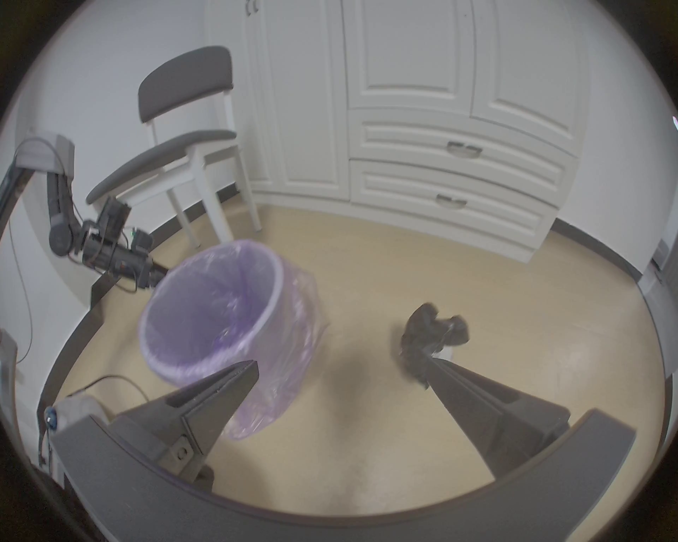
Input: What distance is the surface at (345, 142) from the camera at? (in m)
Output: Roughly 0.598 metres from the viewpoint.
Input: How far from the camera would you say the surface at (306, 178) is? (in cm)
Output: Its depth is about 78.5 centimetres.
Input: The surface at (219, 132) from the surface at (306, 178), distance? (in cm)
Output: Somewhere around 46.7 centimetres.
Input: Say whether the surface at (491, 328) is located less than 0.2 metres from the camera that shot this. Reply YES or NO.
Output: NO.
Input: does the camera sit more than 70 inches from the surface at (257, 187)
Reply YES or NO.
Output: NO.
